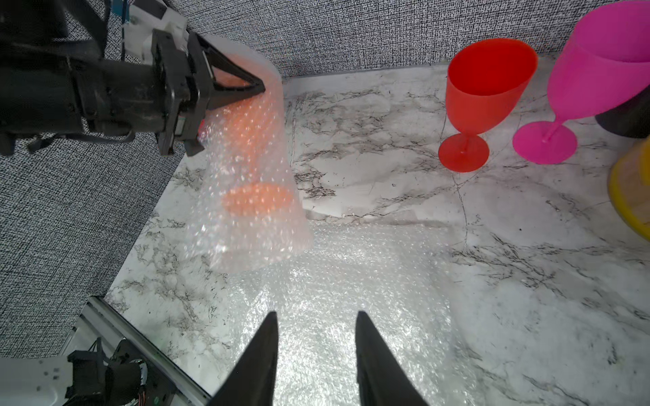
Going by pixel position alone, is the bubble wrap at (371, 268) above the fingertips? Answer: yes
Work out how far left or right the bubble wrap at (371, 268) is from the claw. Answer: 0.089 m right
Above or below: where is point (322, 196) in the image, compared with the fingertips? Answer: above
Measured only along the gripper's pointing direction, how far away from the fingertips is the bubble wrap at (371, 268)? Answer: 0.229 m
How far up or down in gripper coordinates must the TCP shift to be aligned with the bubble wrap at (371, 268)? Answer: 0.182 m down
